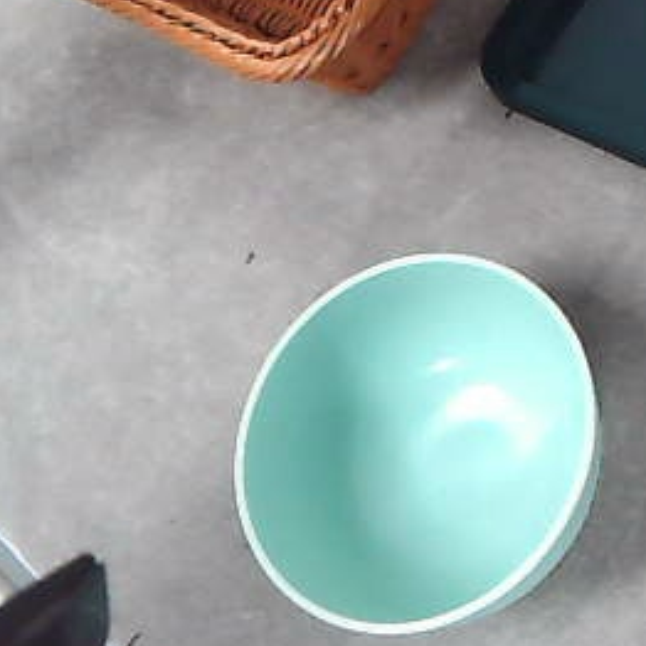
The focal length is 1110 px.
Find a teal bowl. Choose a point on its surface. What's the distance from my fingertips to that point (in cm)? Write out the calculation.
Where the fingertips would meet: pixel (435, 586), depth: about 12.3 cm
Teal bowl: pixel (420, 420), depth: about 38.0 cm
Forward = object depth - fingertip depth = 38.0 - 12.3 = 25.7 cm
Right of the fingertips: about -0.3 cm
Down from the fingertips: about 0.5 cm
Distance = sqrt(forward^2 + right^2 + down^2) = sqrt(25.7^2 + (-0.3)^2 + 0.5^2) = 25.7 cm
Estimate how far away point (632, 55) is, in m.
0.418
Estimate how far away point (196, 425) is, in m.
0.437
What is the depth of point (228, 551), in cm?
40.9
